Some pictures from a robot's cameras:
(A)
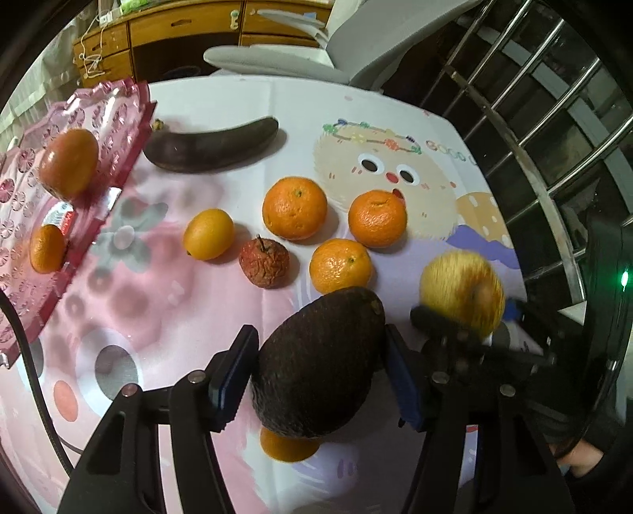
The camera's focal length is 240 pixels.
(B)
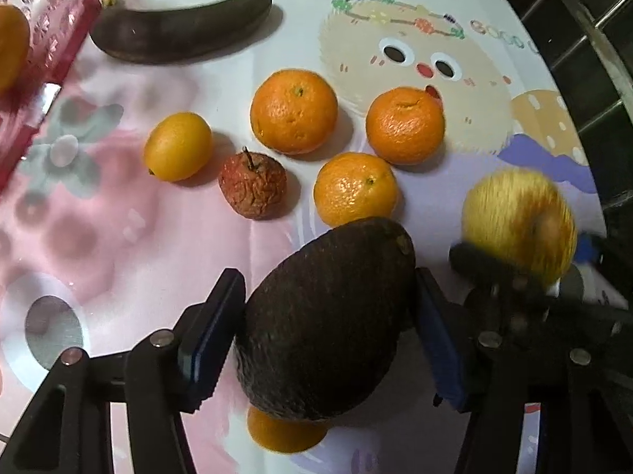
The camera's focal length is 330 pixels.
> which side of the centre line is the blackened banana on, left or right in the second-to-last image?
left
